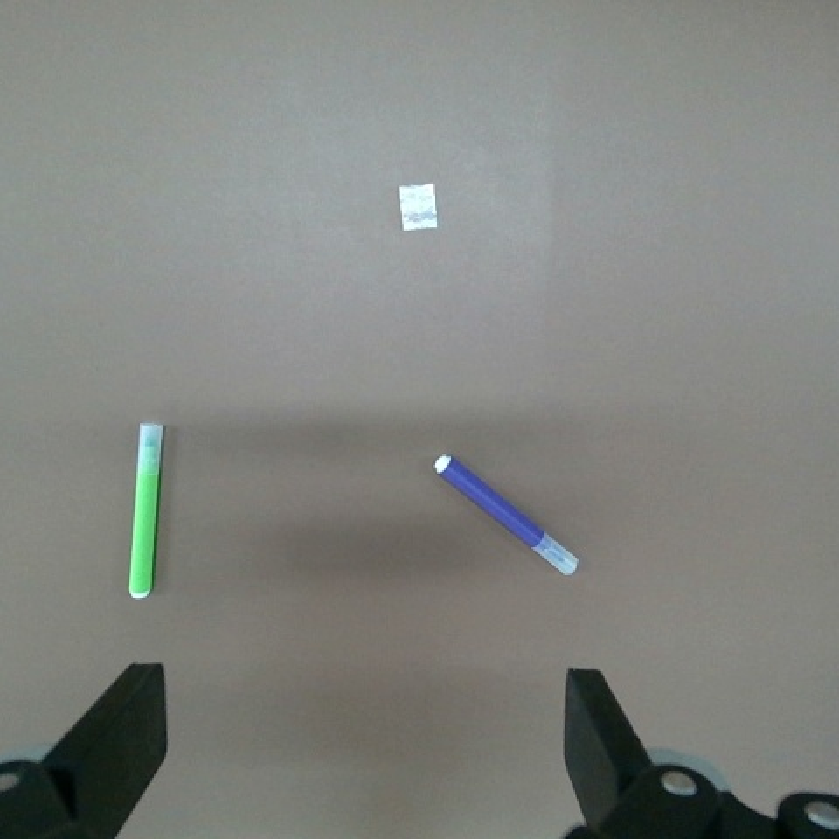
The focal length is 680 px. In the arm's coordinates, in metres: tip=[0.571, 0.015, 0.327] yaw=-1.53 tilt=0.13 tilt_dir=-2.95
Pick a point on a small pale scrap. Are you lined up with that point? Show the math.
Small pale scrap: at (416, 205)
Spot straight below the gripper: (387, 415)
Gap right in the picture ≈ 0.025 m
Gap up in the picture ≈ 0.145 m
Picture right, in the arm's axes = (cos(yaw), sin(yaw)) = (cos(-1.53), sin(-1.53)) = (0.041, -0.999)
Picture up, in the arm's axes = (-sin(yaw), cos(yaw)) = (0.999, 0.041)
Move = gap right × picture right + gap up × picture up = 0.025 × (0.041, -0.999) + 0.145 × (0.999, 0.041) = (0.146, -0.019) m
Goal = tip + move = (0.571, 0.015) + (0.146, -0.019) = (0.717, -0.004) m
Distance to move = √(0.146² + (-0.019)²) = 0.147 m
Lined up (within 0.02 m)? 0.147 ≥ 0.02, so no
